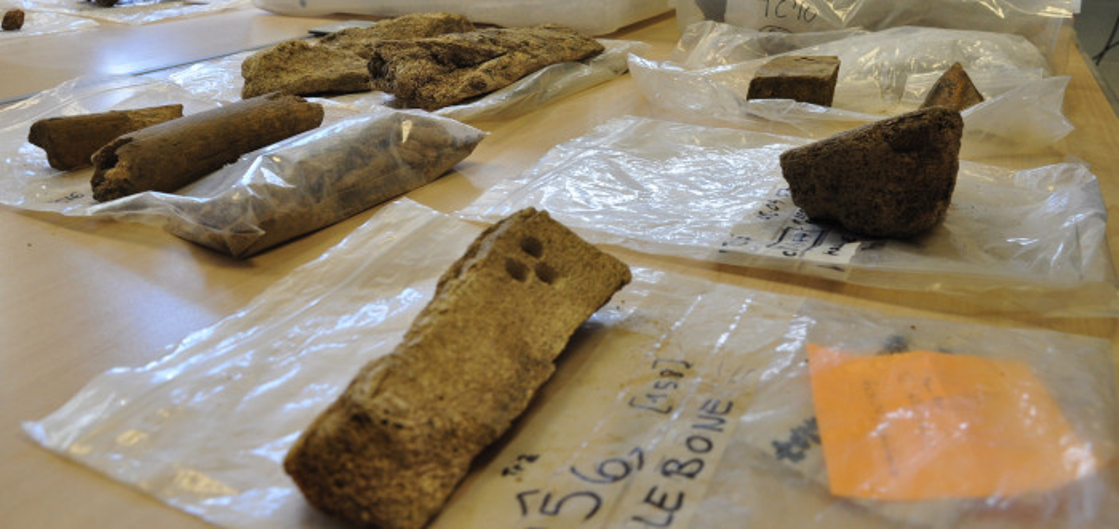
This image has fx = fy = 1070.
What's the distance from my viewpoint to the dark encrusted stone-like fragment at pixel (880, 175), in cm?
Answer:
43.5 centimeters
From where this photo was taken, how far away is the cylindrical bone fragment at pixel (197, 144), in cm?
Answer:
51.4 centimeters
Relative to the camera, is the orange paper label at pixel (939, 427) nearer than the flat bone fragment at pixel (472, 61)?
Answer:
yes
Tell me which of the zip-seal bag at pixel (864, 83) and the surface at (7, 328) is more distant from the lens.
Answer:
the zip-seal bag at pixel (864, 83)
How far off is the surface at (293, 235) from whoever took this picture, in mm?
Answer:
477 millimeters
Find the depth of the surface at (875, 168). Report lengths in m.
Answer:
0.436 meters
